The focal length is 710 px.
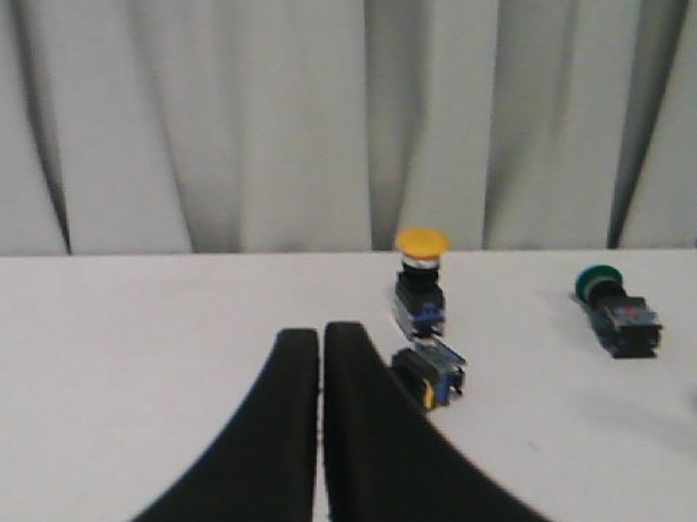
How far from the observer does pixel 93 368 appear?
52.0cm

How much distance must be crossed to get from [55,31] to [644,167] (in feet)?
1.690

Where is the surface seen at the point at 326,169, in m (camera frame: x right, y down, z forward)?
(-0.020, -0.082, 0.631)

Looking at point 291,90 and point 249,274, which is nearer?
point 291,90

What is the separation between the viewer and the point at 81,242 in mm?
655

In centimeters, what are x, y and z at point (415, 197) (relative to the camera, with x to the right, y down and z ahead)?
(6.2, -5.9, 65.0)

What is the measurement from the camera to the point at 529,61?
1.957 ft

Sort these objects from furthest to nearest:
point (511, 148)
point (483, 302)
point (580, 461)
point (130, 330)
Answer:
point (511, 148), point (483, 302), point (130, 330), point (580, 461)

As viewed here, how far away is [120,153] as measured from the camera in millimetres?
606

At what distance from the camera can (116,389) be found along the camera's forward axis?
0.497 metres

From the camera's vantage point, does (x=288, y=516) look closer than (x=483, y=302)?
Yes

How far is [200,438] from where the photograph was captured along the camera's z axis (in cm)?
45.6

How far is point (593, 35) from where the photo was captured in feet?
1.855

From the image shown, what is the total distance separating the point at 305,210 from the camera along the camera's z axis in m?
0.655

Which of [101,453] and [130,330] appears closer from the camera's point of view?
[101,453]

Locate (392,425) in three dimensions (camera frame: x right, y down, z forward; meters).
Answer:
(0.005, 0.019, 0.086)

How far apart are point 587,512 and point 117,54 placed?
1.513 ft

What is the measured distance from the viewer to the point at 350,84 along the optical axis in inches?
23.06

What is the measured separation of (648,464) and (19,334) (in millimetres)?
452

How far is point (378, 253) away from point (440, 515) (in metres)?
0.611

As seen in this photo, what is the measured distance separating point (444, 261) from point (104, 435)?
1.102 ft

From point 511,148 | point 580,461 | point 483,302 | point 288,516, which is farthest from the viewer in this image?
point 511,148
